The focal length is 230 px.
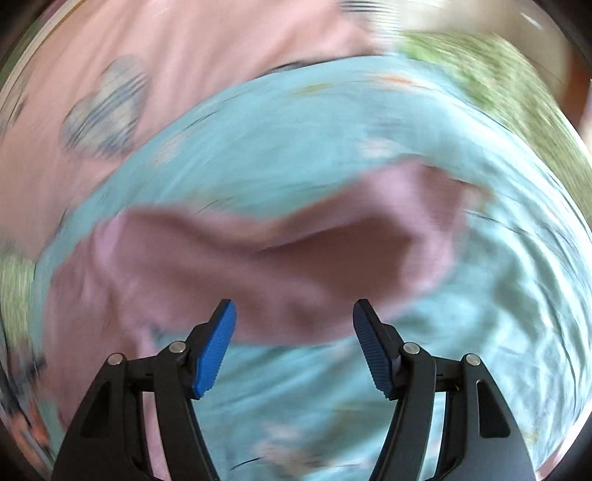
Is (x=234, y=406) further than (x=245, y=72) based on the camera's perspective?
No

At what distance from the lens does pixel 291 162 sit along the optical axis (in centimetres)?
24.2

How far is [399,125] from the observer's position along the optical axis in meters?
0.24

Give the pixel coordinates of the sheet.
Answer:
(463, 333)

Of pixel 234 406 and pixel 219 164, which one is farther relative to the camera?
pixel 219 164

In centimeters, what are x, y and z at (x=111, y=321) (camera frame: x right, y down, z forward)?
(-23.8, 10.0, 21.4)

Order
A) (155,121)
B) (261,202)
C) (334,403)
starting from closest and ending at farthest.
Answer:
(334,403)
(261,202)
(155,121)

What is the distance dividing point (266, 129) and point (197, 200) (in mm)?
128

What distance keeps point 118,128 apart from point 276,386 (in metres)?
0.49

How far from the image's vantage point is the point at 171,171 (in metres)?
0.28

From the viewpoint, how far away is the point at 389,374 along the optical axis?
0.06 meters

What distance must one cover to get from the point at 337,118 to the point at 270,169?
4.62 inches

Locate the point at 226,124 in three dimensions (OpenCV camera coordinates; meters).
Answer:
(-0.098, -0.176, 0.288)

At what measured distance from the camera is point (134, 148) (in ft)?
1.15

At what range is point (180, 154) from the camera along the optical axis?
28.9cm

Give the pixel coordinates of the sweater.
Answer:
[296, 252]

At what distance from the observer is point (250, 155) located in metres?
0.26

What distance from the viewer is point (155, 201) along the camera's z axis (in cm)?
27.3

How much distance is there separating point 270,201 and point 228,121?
0.17 m
